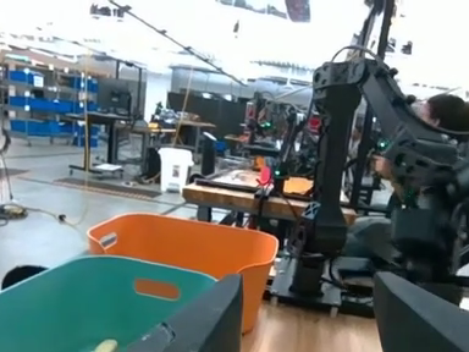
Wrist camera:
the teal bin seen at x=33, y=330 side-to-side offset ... 26cm left.
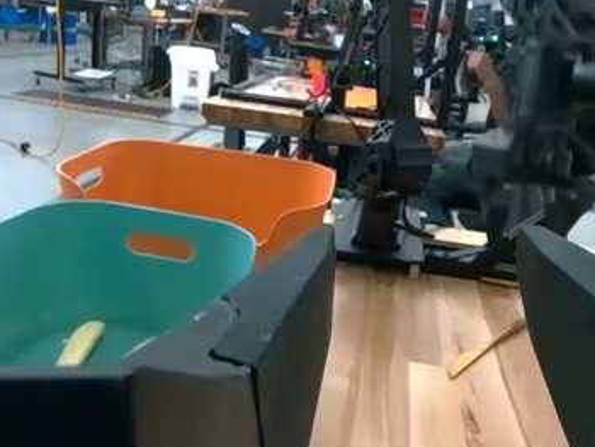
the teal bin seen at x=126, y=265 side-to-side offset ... 23cm left.
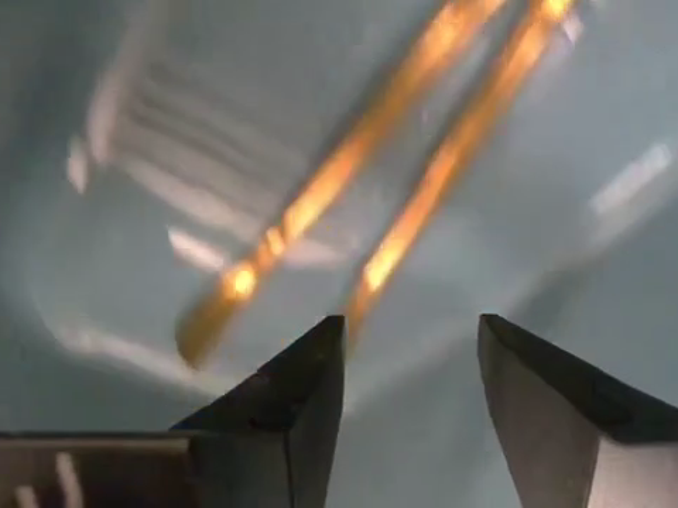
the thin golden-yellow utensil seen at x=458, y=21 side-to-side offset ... 1cm right.
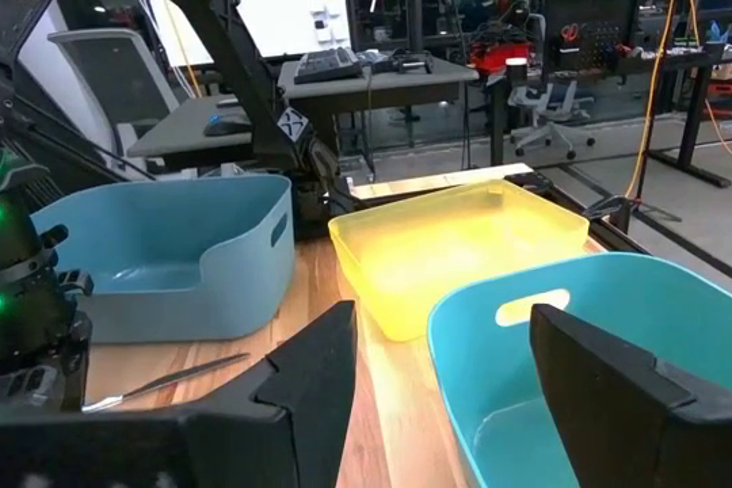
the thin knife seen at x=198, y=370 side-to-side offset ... 22cm left.
